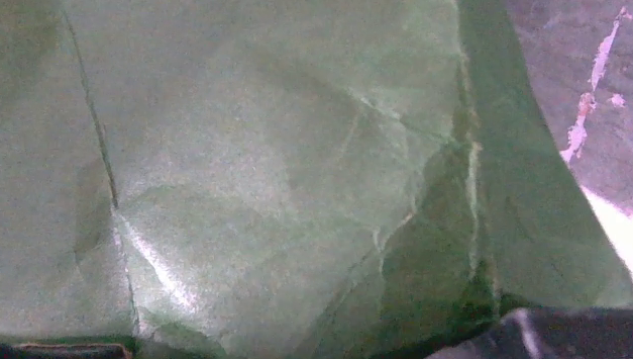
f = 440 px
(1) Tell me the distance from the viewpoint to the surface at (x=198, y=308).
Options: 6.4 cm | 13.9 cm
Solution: 6.4 cm
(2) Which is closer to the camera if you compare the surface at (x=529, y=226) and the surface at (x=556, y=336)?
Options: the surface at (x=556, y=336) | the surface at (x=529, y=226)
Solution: the surface at (x=556, y=336)
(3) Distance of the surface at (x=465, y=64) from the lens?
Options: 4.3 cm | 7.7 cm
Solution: 7.7 cm
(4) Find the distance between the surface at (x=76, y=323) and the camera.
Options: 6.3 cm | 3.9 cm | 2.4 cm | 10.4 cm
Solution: 6.3 cm
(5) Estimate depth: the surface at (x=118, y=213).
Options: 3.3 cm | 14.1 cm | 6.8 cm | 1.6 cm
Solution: 6.8 cm
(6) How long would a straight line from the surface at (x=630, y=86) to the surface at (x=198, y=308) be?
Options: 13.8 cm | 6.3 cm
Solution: 13.8 cm
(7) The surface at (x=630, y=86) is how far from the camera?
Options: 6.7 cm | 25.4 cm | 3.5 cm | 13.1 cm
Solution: 13.1 cm
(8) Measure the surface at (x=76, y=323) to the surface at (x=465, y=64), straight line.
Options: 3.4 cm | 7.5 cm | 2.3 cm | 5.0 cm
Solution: 7.5 cm
